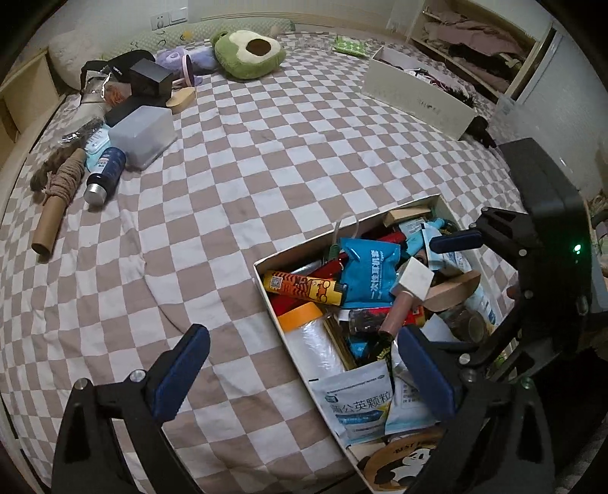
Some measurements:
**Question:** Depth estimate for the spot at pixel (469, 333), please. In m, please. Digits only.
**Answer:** 0.187

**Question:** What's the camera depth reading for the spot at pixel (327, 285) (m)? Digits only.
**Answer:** 0.200

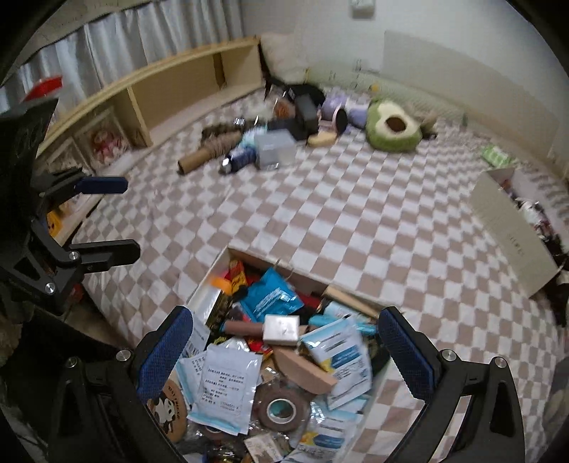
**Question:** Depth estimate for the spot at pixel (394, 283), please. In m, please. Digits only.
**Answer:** 0.326

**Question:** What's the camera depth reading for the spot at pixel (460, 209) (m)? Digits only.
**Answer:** 0.421

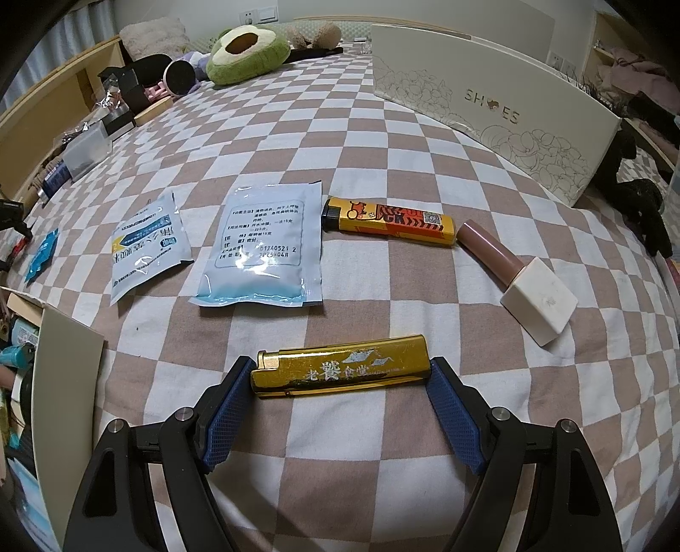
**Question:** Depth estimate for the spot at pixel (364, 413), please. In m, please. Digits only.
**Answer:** 0.101

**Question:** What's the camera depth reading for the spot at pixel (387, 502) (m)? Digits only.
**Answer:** 0.079

